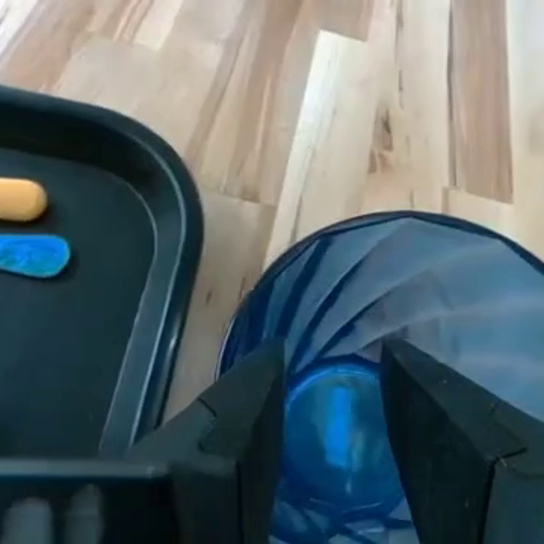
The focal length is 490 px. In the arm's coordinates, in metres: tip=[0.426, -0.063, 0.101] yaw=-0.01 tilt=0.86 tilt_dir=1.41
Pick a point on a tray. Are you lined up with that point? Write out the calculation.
Tray: at (9, 364)
Spot straight below the gripper: (274, 443)
Gap right in the image ≈ -0.108 m
Gap up in the image ≈ 0.027 m
Image right, in the arm's axes = (cos(yaw), sin(yaw)) = (cos(-0.01), sin(-0.01)) = (1.000, -0.010)
Image up, in the arm's axes = (-sin(yaw), cos(yaw)) = (0.010, 1.000)
Move = gap right × image right + gap up × image up = -0.108 × (1.000, -0.010) + 0.027 × (0.010, 1.000) = (-0.108, 0.028) m
New position = tip + move = (0.426, -0.063) + (-0.108, 0.028) = (0.318, -0.035) m
Length of the move = √((-0.108)² + 0.028²) = 0.112 m
Lined up (within 0.02 m)? 0.112 ≥ 0.02, so no
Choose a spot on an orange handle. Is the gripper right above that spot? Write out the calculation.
Orange handle: at (9, 198)
Spot straight below the gripper: (274, 443)
Gap right in the image ≈ -0.124 m
Gap up in the image ≈ 0.101 m
Image right, in the arm's axes = (cos(yaw), sin(yaw)) = (cos(-0.01), sin(-0.01)) = (1.000, -0.010)
Image up, in the arm's axes = (-sin(yaw), cos(yaw)) = (0.010, 1.000)
Move = gap right × image right + gap up × image up = -0.124 × (1.000, -0.010) + 0.101 × (0.010, 1.000) = (-0.123, 0.102) m
New position = tip + move = (0.426, -0.063) + (-0.123, 0.102) = (0.303, 0.039) m
Length of the move = √((-0.123)² + 0.102²) = 0.160 m
Lined up (within 0.02 m)? 0.160 ≥ 0.02, so no
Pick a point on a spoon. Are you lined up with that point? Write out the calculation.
Spoon: at (29, 256)
Spot straight below the gripper: (274, 443)
Gap right in the image ≈ -0.112 m
Gap up in the image ≈ 0.076 m
Image right, in the arm's axes = (cos(yaw), sin(yaw)) = (cos(-0.01), sin(-0.01)) = (1.000, -0.010)
Image up, in the arm's axes = (-sin(yaw), cos(yaw)) = (0.010, 1.000)
Move = gap right × image right + gap up × image up = -0.112 × (1.000, -0.010) + 0.076 × (0.010, 1.000) = (-0.111, 0.077) m
New position = tip + move = (0.426, -0.063) + (-0.111, 0.077) = (0.315, 0.014) m
Length of the move = √((-0.111)² + 0.077²) = 0.135 m
Lined up (within 0.02 m)? 0.135 ≥ 0.02, so no
